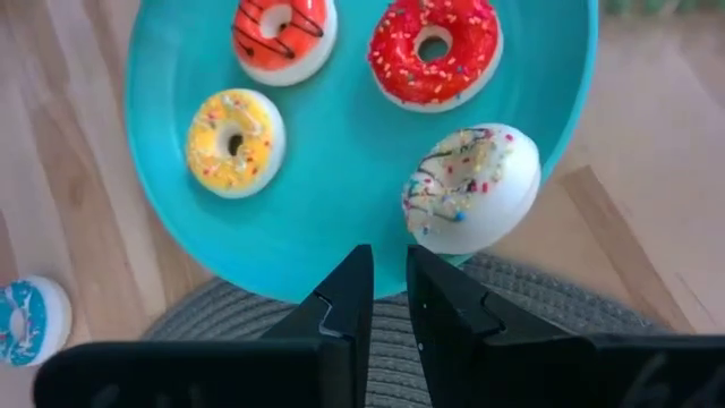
Would the yellow donut near 235,145 be cut away before the middle if you cropped the photo bit by bit from its right side?
no

If you kept only the pixel columns with index below width / 2, would the yellow donut near 235,145 still be visible?
yes

